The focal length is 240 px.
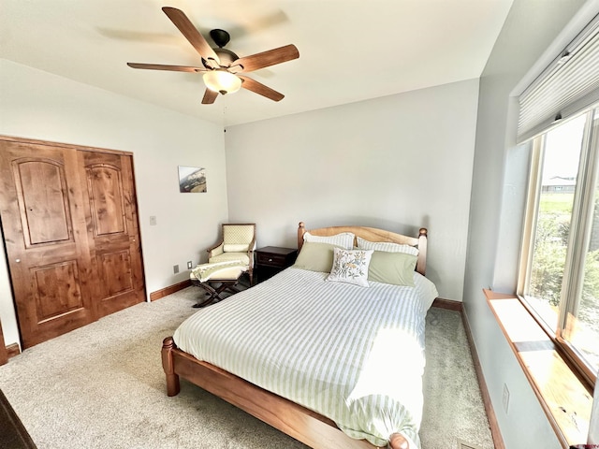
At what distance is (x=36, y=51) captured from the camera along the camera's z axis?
2035 millimetres

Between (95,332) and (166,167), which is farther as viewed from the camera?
(166,167)

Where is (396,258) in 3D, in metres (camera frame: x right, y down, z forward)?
(1.01, 0.36, 2.54)

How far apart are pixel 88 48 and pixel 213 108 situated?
157cm

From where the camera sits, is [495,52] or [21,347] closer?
[495,52]

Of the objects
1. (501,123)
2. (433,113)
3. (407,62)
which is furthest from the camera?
(433,113)

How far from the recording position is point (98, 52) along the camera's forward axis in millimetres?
2055

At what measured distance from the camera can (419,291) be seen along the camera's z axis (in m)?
2.35

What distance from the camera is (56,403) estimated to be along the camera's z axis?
68.4 inches

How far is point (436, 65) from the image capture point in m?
2.34

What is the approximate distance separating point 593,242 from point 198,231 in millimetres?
4170

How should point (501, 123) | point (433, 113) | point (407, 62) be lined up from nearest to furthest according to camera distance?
point (501, 123) < point (407, 62) < point (433, 113)

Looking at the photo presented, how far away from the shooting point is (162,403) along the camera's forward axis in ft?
5.68

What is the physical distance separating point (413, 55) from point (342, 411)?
8.86 ft

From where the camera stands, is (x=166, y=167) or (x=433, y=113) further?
(x=166, y=167)

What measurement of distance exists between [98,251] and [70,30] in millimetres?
2177

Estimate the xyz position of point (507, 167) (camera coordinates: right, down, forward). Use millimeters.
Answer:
(1384, -376, 1622)

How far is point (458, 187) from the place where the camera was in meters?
2.79

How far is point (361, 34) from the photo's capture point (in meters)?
1.85

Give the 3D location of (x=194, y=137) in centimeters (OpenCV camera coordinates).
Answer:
(-166, -138, 384)

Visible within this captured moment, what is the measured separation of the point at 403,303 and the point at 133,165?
3488mm

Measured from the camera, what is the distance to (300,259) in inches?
119

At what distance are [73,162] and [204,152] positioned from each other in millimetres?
1717
